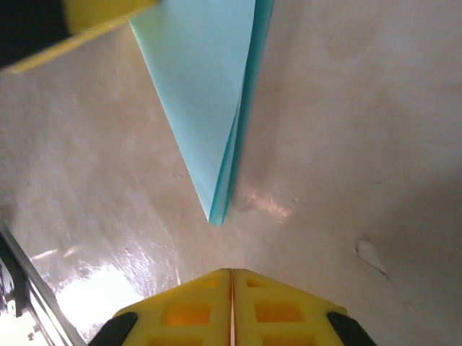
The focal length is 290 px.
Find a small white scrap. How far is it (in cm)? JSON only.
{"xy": [372, 255], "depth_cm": 7.4}
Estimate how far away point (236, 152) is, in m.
0.096
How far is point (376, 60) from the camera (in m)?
0.066
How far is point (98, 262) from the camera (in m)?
0.180
